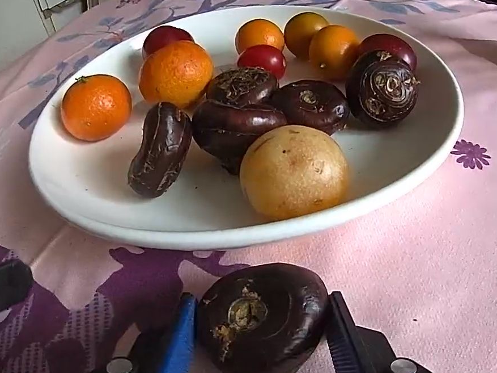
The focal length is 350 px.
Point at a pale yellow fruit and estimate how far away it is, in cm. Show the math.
Position in the image: (293, 173)
Opposite edges: (241, 185), (344, 156)
Span in the image = √((344 - 241)² + (185 - 156)²) = 107 px
Physical span ≈ 4.1 cm
Depth = focal length × physical span / span in the image = 350 × 4.1 / 107 = 13.4 cm
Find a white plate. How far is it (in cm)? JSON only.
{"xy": [205, 212], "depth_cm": 15.5}
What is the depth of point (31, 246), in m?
0.17
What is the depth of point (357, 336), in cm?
8.9
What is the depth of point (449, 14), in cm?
32.1
